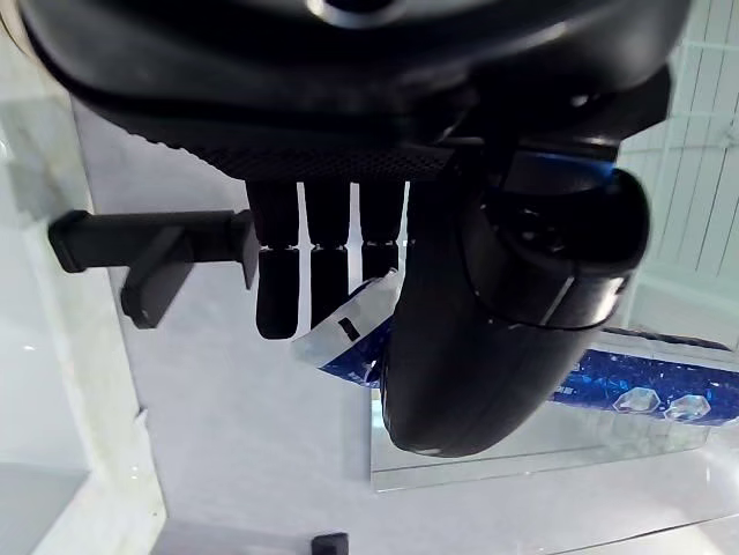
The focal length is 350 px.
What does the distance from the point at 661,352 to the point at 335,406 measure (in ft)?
1.439

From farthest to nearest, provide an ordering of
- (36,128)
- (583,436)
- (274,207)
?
(583,436) > (36,128) > (274,207)

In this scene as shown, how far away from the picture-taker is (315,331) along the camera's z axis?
0.414 feet

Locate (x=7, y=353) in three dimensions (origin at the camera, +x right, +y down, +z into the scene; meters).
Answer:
(-0.338, 0.056, 0.305)

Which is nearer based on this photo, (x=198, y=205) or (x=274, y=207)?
(x=274, y=207)

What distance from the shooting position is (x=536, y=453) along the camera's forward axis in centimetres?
59.3

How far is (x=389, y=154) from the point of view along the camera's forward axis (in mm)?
61

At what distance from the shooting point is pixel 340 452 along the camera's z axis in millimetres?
531

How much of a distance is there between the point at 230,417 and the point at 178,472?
0.374ft

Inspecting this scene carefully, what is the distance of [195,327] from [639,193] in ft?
1.562

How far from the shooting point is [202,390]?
464 millimetres

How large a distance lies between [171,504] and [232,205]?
1.454 ft

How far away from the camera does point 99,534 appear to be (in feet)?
1.207

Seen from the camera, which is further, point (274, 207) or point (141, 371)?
point (141, 371)

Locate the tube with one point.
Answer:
(649, 387)

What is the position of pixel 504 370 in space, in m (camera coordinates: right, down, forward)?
(0.021, 0.015, 0.065)

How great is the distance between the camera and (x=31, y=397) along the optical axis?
322 mm

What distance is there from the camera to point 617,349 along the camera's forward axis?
0.126m
